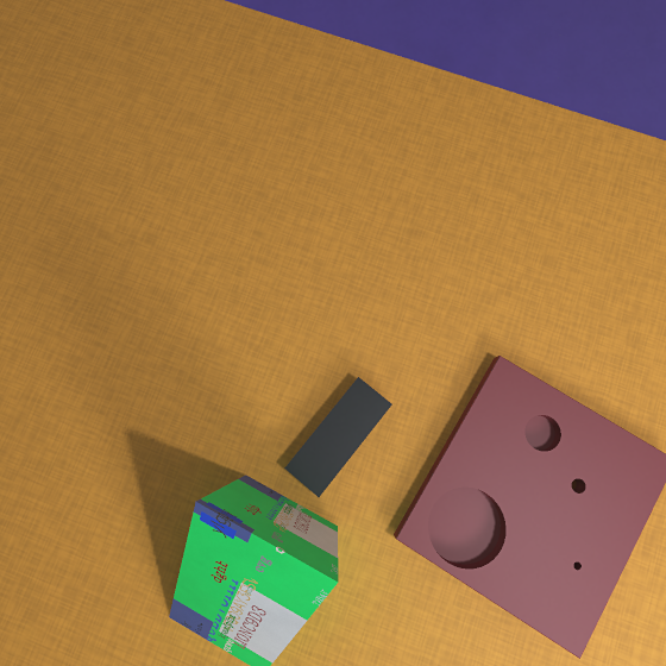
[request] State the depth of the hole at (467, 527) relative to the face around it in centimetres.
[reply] Approx. 1.1 cm.
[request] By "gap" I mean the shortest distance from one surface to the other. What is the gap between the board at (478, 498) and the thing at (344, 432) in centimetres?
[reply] Approx. 4.4 cm.
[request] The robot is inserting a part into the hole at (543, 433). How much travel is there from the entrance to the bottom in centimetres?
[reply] Approx. 1.0 cm.
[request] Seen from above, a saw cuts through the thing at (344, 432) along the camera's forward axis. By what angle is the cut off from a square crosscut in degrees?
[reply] Approx. 51 deg.
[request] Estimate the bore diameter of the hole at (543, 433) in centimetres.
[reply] Approx. 2.3 cm.
